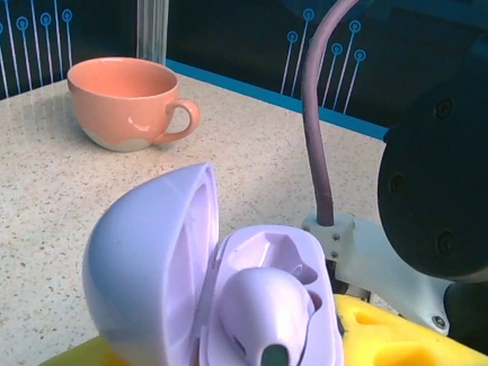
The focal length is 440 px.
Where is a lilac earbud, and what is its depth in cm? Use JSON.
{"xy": [266, 306], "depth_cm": 6.0}
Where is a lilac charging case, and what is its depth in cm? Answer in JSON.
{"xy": [166, 310], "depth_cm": 5.7}
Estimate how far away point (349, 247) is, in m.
0.21
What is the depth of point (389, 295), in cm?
19.7
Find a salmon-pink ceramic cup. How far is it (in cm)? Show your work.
Location: (125, 100)
Endpoints: (76, 114), (177, 89)
Apparent size = sqrt((177 - 76)^2 + (114 - 89)^2) = 104 px
Real size ≈ 10.7 cm
Distance = focal length * real size / apparent size = 440 * 10.7 / 104 = 45.3 cm
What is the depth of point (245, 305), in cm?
6.2
